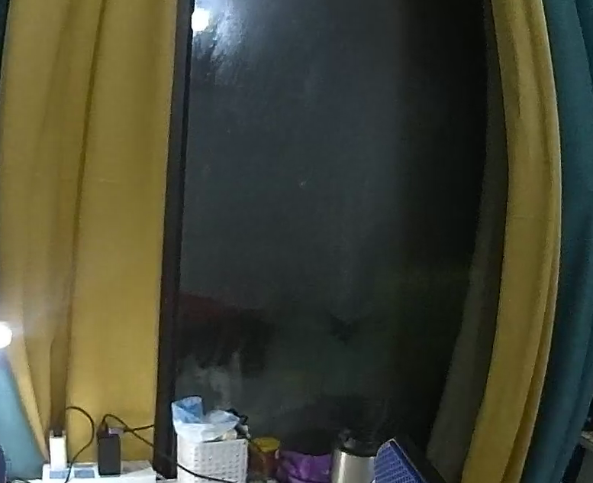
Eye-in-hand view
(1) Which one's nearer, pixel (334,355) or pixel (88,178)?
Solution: pixel (88,178)
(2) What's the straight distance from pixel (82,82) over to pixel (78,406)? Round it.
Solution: It's about 20 inches.
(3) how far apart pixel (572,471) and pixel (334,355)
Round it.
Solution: About 32 inches apart.
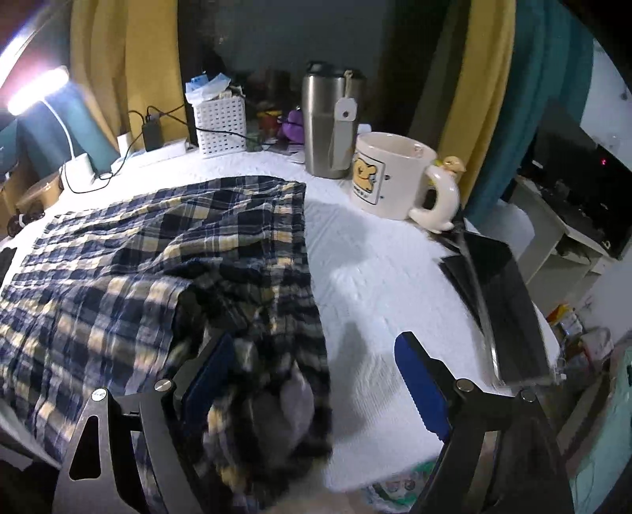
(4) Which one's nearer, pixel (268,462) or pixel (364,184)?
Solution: pixel (268,462)
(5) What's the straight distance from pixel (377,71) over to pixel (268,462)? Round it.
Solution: It's about 28 inches.
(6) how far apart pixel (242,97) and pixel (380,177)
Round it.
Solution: About 12 inches apart.
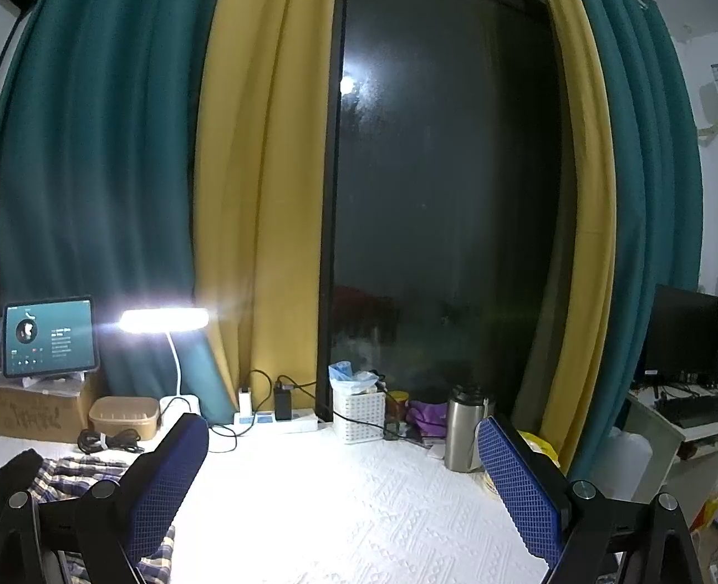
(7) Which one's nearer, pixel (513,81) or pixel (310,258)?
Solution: pixel (310,258)
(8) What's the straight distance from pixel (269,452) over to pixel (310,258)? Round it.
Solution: It's about 16 inches.
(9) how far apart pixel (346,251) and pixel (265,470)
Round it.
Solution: About 20 inches apart.
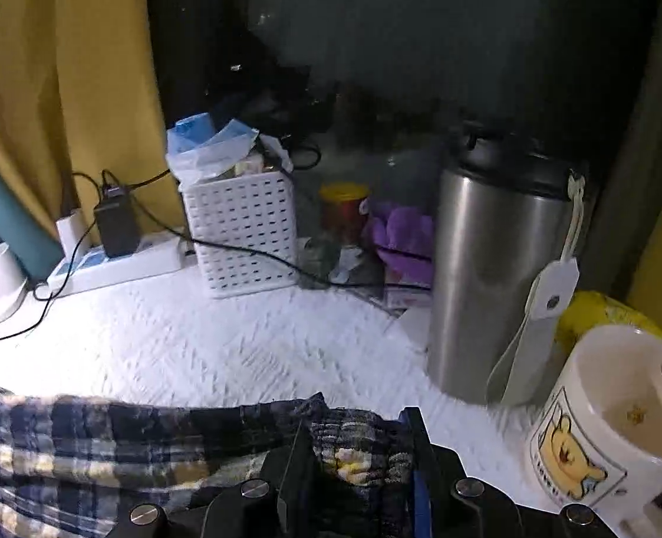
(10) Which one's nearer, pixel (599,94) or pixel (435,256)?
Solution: pixel (435,256)
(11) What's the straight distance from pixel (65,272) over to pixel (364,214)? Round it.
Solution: It's about 15 inches.
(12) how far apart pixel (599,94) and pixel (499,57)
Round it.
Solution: About 6 inches apart.
